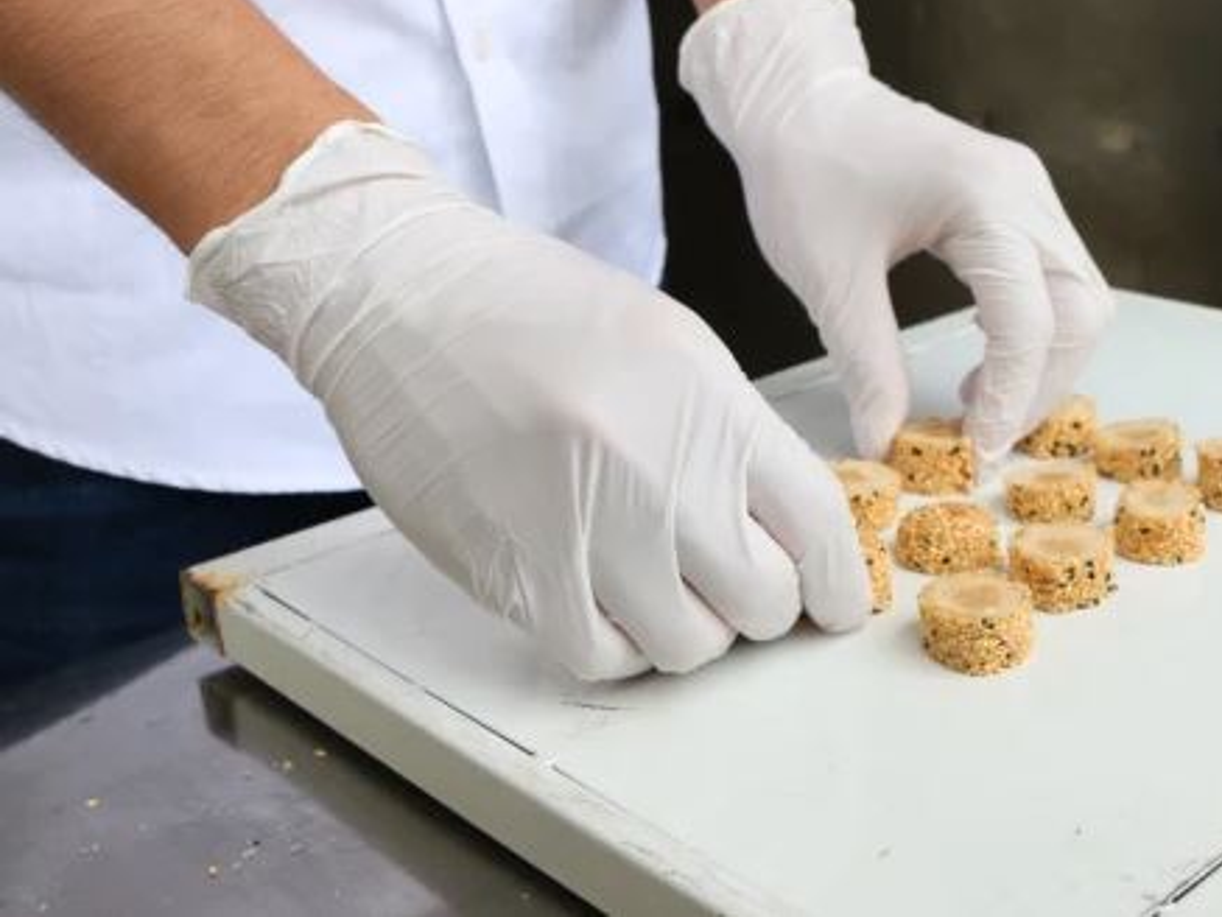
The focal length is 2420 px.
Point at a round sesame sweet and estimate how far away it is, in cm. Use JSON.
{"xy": [977, 622], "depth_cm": 64.6}
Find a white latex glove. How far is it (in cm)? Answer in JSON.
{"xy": [538, 415], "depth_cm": 62.6}
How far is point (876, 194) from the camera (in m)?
0.797
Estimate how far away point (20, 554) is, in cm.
82.0
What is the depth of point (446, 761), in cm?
63.2
